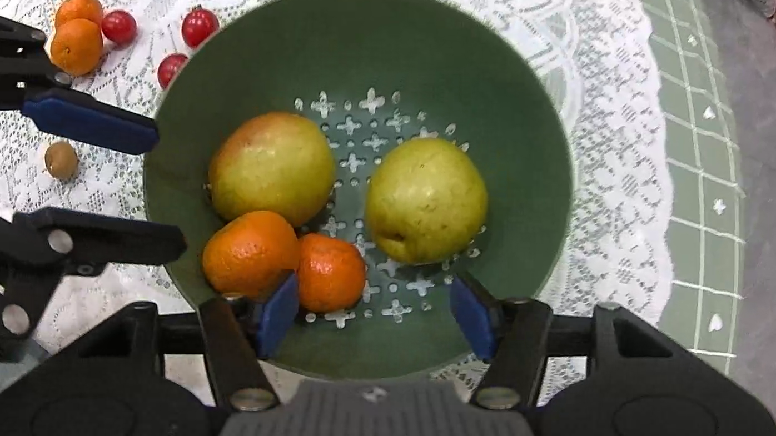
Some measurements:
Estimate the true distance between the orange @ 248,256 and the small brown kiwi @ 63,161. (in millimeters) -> 181
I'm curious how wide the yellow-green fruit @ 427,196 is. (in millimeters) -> 61
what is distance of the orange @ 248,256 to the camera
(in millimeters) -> 168
